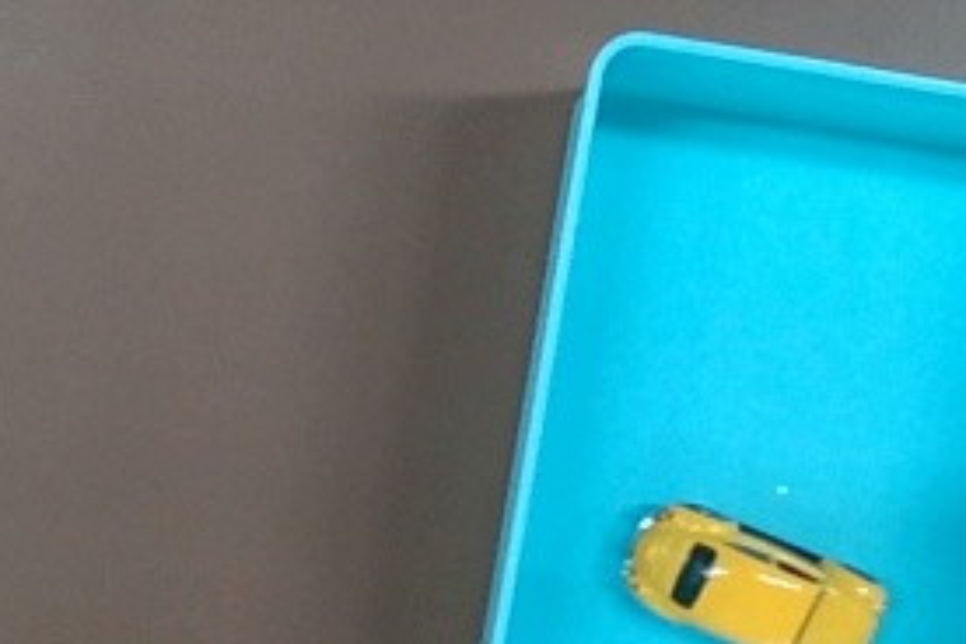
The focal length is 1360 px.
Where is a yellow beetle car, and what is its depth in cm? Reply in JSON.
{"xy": [757, 593], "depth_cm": 53.9}
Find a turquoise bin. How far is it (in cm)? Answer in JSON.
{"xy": [939, 99], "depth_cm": 44.8}
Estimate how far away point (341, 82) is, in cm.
53.0
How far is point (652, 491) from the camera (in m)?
0.56
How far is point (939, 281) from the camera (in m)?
0.54
